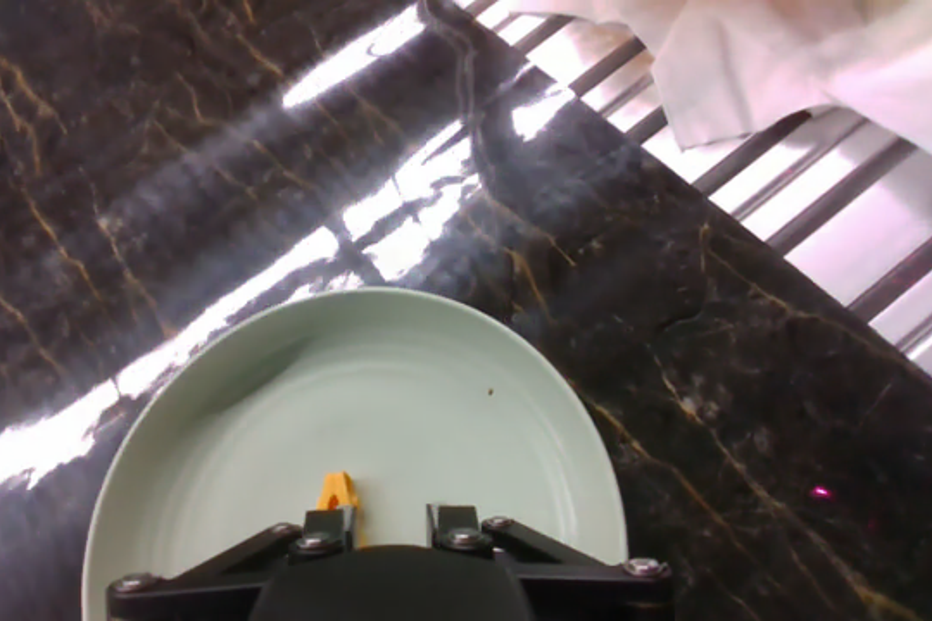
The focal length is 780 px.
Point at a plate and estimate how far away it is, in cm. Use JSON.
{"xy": [370, 382], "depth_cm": 31.7}
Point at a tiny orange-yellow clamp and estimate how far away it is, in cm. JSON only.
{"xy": [339, 490], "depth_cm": 29.3}
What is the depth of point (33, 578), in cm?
30.9
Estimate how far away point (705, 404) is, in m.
0.297
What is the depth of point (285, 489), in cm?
30.5
